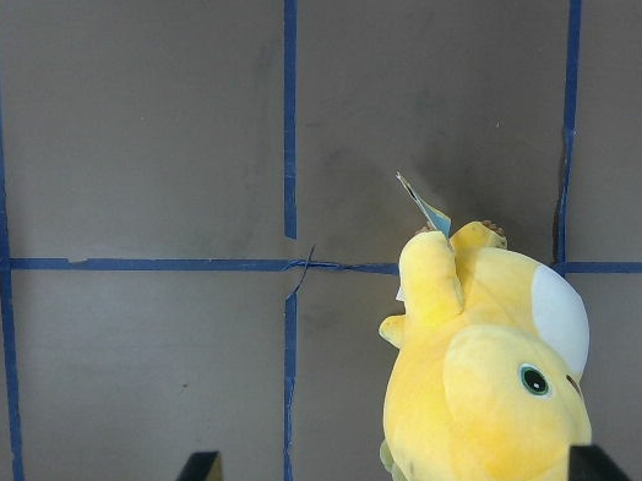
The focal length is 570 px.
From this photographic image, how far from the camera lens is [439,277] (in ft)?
1.15

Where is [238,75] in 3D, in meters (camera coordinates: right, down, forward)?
(-0.066, -0.133, 0.464)

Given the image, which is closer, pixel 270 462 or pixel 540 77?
pixel 540 77

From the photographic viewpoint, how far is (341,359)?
0.48 metres

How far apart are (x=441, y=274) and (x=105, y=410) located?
0.32 m

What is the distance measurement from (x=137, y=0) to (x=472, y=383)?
0.38m

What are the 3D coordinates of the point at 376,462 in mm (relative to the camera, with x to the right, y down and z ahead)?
(49, 195, 493)

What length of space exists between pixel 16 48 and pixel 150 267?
20.2 centimetres

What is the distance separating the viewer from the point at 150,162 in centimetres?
47.3

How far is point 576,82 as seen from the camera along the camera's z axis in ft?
1.50

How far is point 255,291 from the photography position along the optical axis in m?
0.48

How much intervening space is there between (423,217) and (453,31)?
151 mm

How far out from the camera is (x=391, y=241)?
47.4cm

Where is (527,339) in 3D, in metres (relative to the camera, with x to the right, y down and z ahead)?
(0.116, 0.056, 0.313)

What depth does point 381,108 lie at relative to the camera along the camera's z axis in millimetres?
463

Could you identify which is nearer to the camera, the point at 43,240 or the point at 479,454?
the point at 479,454

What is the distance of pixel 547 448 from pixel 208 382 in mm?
299

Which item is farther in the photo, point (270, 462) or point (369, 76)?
point (270, 462)

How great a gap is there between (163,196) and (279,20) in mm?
170

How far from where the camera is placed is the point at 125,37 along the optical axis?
0.46 m

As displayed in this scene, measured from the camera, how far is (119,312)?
486 millimetres
